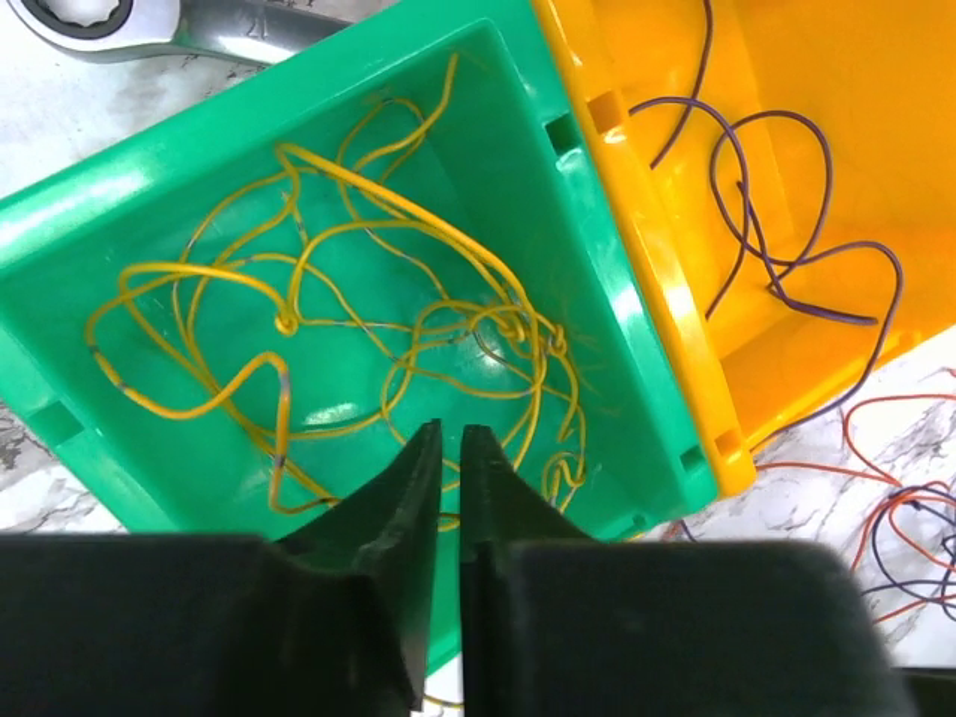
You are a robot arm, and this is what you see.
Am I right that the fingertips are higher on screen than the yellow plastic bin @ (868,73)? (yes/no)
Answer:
No.
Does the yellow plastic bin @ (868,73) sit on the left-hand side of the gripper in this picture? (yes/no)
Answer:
No.
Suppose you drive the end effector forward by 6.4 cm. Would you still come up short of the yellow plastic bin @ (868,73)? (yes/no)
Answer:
Yes.
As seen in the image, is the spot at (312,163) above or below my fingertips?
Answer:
Above.
